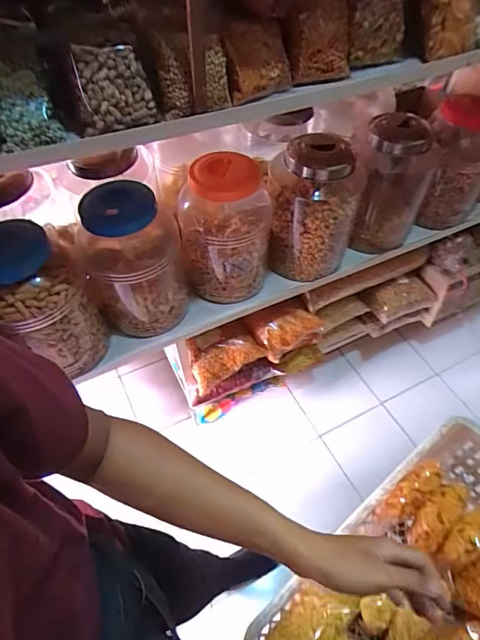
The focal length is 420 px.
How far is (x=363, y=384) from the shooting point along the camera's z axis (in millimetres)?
1760

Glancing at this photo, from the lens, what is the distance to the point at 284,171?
107.5 centimetres

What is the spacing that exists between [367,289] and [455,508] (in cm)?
83.5

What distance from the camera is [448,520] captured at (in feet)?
2.725

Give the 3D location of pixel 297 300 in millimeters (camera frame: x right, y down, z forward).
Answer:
(184, -62, 1337)

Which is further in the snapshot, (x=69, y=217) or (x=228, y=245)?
(x=69, y=217)

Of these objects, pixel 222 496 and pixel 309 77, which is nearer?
pixel 222 496

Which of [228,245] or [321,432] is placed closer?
[228,245]

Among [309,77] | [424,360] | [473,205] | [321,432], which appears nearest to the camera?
[309,77]

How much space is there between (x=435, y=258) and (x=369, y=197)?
0.373 meters

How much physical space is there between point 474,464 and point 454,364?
3.228 feet

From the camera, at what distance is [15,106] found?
60.0cm

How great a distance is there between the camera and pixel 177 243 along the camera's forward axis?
111.2 centimetres

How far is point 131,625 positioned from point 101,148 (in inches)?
24.99

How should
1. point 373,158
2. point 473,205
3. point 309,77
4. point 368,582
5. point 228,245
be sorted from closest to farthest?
point 368,582 → point 309,77 → point 228,245 → point 373,158 → point 473,205

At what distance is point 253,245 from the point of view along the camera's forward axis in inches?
44.42

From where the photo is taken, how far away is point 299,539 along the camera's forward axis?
0.424 m

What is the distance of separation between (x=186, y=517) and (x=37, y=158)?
53.8cm

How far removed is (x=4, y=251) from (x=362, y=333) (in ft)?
4.245

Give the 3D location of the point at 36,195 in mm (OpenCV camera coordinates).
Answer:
(-509, -311, 1052)

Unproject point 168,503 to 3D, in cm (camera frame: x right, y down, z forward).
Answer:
(-7.6, 19.3, 44.3)

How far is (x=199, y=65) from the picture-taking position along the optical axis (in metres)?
0.677

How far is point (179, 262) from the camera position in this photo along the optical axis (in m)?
1.132
